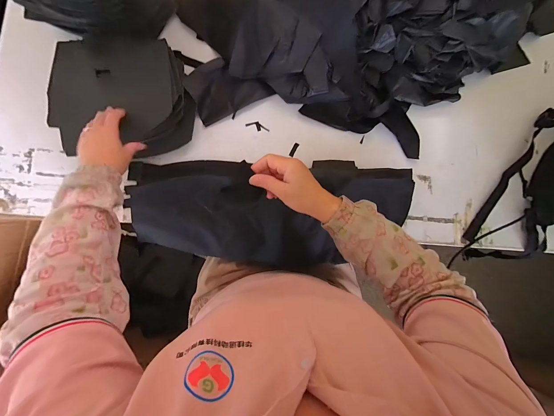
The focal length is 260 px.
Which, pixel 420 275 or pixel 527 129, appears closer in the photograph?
pixel 420 275

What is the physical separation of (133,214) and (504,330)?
1798 millimetres

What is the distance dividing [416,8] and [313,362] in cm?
63.8

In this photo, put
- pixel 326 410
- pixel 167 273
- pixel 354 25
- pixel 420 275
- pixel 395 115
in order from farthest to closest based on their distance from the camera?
1. pixel 167 273
2. pixel 395 115
3. pixel 354 25
4. pixel 420 275
5. pixel 326 410

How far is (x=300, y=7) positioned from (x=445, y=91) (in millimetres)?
359

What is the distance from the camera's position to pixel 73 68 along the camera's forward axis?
493mm

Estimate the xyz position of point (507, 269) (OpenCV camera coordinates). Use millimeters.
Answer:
(1087, 288, 1218)

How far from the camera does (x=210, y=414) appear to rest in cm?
20.8

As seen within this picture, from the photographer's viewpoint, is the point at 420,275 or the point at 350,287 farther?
the point at 350,287

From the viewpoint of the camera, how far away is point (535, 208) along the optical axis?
549mm

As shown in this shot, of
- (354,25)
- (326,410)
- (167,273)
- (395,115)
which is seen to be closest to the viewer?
(326,410)

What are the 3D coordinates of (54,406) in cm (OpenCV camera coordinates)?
(-17.5, 15.6, 20.4)

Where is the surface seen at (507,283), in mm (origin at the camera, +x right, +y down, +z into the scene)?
(1119, 364, 1254)

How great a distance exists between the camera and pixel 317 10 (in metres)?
0.50

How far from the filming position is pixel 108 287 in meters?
0.34

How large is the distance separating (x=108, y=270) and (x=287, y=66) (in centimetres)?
49.3

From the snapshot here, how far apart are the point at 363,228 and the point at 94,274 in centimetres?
36.7

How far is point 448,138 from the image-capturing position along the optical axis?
0.57 metres

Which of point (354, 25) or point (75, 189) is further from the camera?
point (354, 25)

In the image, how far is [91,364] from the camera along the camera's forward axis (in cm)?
23.3

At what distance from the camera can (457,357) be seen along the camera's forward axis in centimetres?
25.4

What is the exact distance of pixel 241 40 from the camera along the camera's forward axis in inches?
21.38

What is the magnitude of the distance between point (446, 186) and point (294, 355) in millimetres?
513
